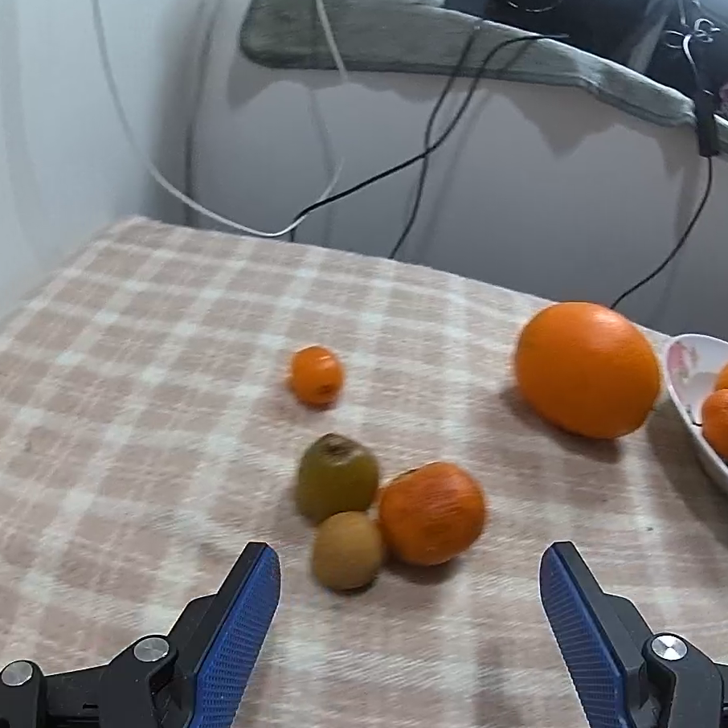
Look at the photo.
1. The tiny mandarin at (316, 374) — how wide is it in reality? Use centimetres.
Close to 2.5 cm.
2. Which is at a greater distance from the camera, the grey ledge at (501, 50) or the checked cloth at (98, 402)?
That's the grey ledge.
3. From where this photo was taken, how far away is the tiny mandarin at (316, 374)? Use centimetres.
21.3 cm.
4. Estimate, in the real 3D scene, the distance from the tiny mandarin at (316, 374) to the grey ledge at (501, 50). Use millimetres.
Looks like 356 mm.
